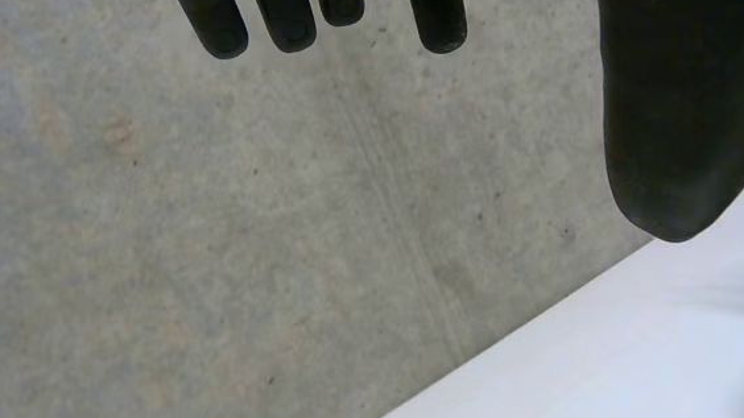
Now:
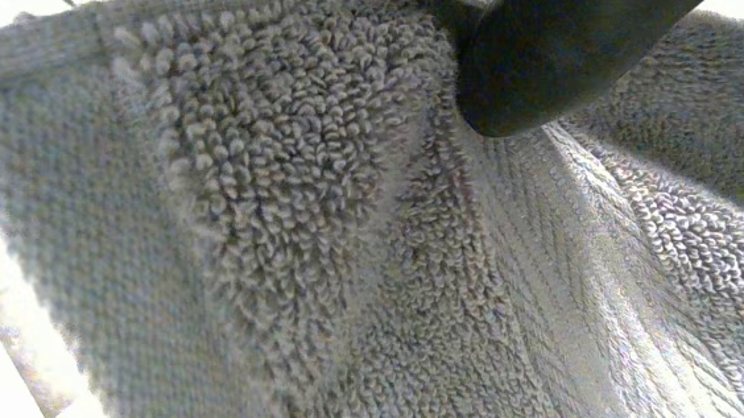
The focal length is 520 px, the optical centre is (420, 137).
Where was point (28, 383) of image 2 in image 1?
out of view
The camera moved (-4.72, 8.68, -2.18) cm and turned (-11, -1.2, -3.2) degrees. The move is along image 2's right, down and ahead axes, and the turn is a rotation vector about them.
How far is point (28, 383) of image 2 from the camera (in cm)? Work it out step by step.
In image 1: out of view, so can't triangulate
Estimated depth ≈ 51.6 cm
